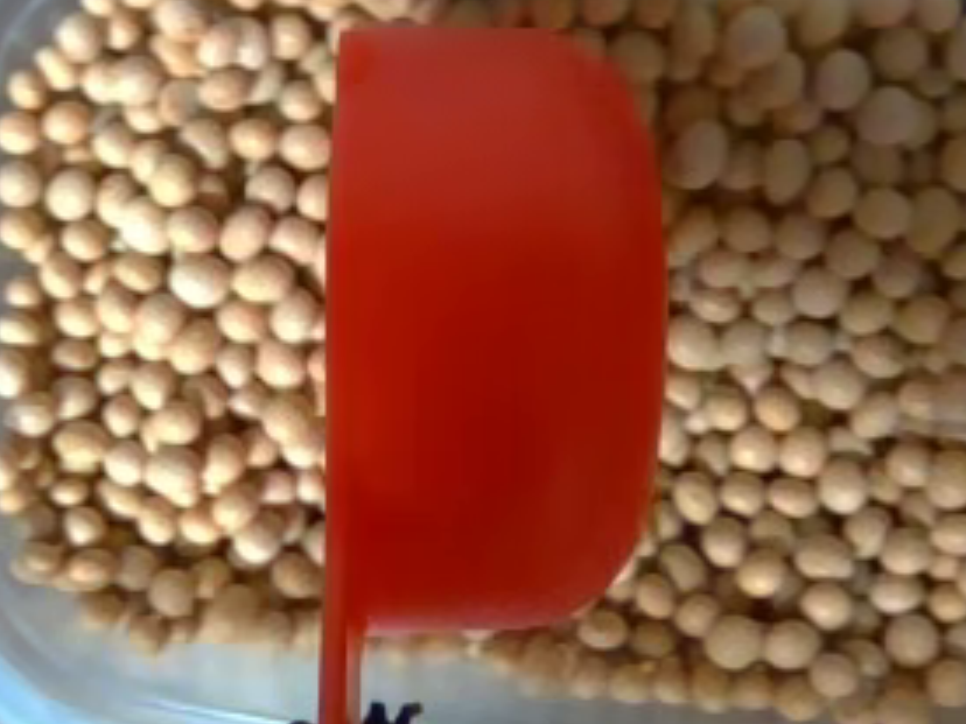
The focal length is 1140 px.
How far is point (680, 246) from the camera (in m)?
0.142
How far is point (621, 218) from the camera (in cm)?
9.3
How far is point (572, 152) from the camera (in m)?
0.094
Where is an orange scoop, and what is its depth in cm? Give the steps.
Pixel: (491, 239)
Edges: (327, 435), (656, 441)
Apparent span = √((656 − 327)² + (441 − 435)²) = 329 px
Physical span ≈ 2.7 cm
Distance from the camera = focal length × physical span ÷ apparent span = 1140 × 2.7 ÷ 329 = 9.4 cm
